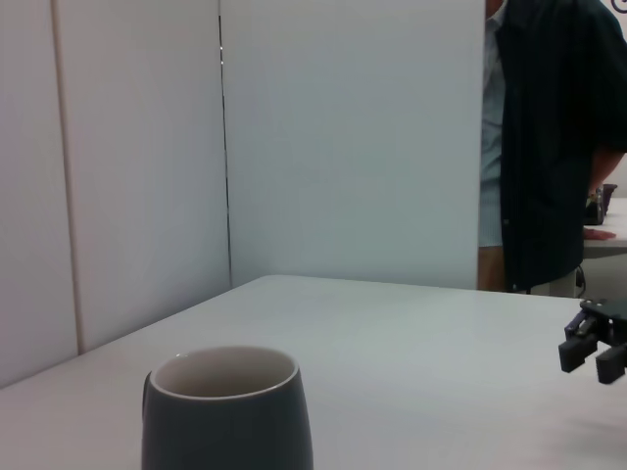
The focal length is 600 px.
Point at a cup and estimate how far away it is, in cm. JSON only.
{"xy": [225, 408], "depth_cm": 28.8}
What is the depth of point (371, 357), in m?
0.584
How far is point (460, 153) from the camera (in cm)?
80.6
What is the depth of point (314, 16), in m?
0.828
